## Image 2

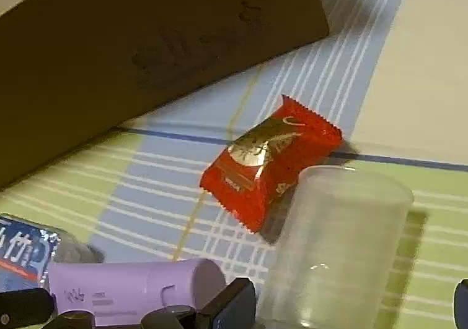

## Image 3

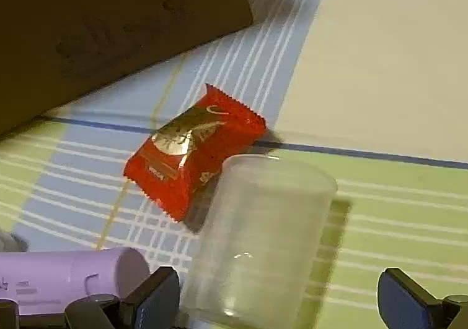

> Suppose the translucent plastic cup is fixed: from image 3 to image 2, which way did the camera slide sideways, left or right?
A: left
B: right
A: left
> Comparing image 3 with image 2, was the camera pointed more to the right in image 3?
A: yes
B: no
A: yes
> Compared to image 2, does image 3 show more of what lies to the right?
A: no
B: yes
B: yes
